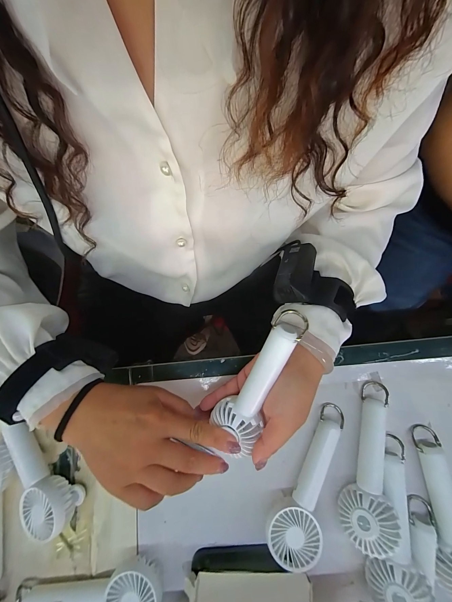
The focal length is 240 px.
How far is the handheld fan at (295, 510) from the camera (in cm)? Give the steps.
Opposite edges: (324, 403), (294, 572)
True span ≈ 19.7 cm
Apparent span = sqrt((324 - 294)^2 + (572 - 403)^2) = 172 px
Distance = focal length * true span / apparent span = 240 * 19.7 / 172 = 27.5 cm
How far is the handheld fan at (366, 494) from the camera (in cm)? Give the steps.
Opposite edges: (365, 381), (379, 558)
True span ≈ 19.7 cm
Apparent span = sqrt((379 - 365)^2 + (558 - 381)^2) = 178 px
Distance = focal length * true span / apparent span = 240 * 19.7 / 178 = 26.6 cm
